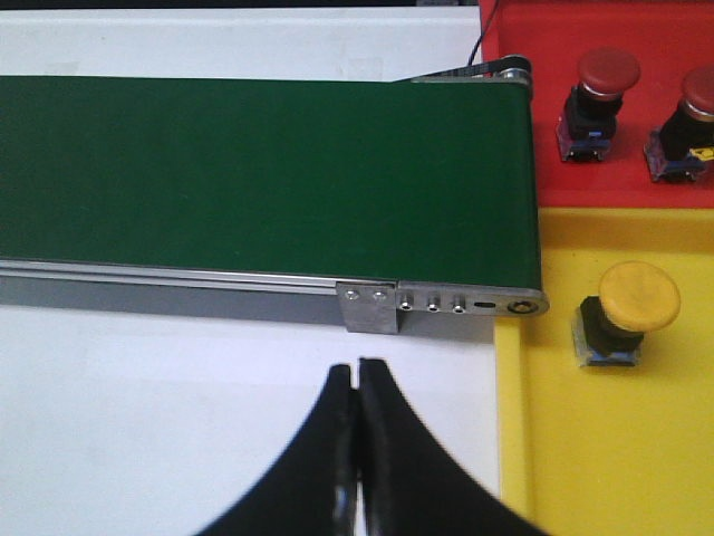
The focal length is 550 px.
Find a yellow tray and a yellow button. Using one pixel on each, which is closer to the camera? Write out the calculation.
Yellow tray: pixel (608, 447), depth ~ 31.3 cm
Yellow button: pixel (640, 300), depth ~ 27.4 cm
Compare the depths: 27.4 < 31.3
Closer to the camera: yellow button
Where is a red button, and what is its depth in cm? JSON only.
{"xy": [608, 69], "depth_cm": 35.1}
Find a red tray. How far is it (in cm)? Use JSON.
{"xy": [667, 34], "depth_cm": 46.9}
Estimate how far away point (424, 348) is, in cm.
35.3
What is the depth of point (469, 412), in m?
0.331
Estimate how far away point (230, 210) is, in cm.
33.1
